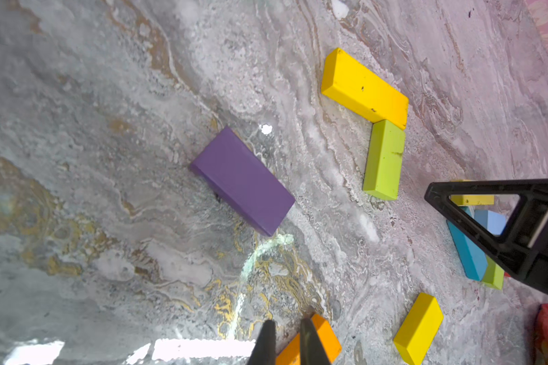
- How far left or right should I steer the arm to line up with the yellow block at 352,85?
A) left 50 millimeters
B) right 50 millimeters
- B) right 50 millimeters
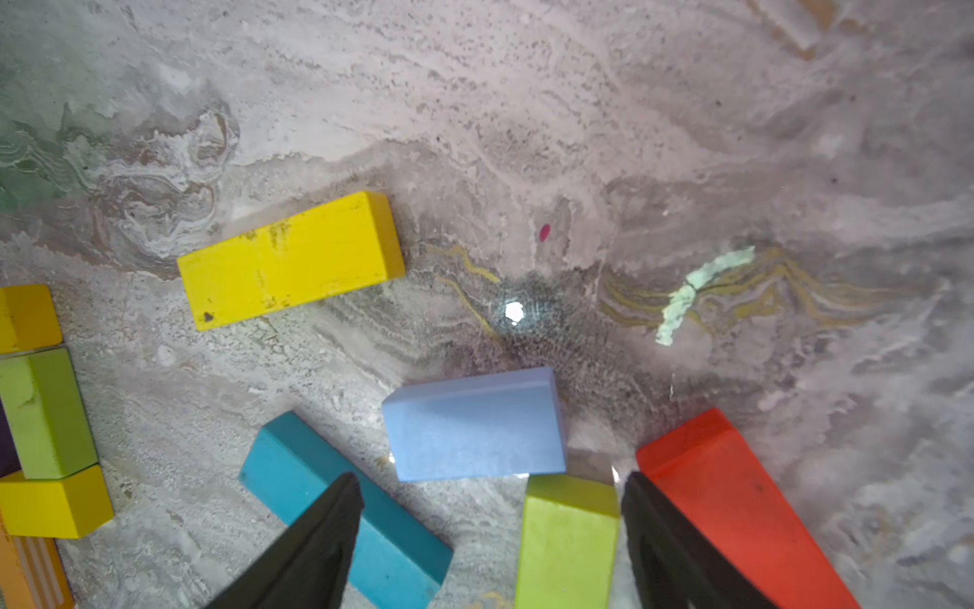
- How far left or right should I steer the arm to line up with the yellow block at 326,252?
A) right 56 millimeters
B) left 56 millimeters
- B) left 56 millimeters
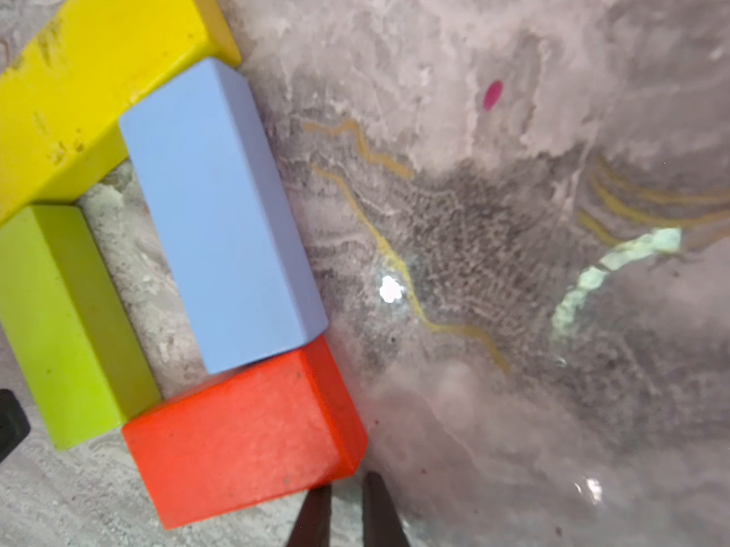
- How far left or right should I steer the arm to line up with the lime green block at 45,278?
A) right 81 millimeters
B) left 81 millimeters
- B) left 81 millimeters
